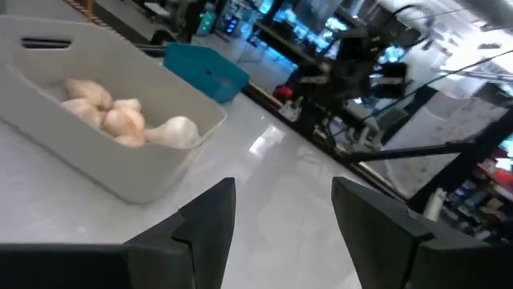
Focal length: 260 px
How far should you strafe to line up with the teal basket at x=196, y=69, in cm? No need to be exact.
12 centimeters left to line up with the teal basket at x=196, y=69.
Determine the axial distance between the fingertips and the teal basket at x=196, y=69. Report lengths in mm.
382 millimeters more.
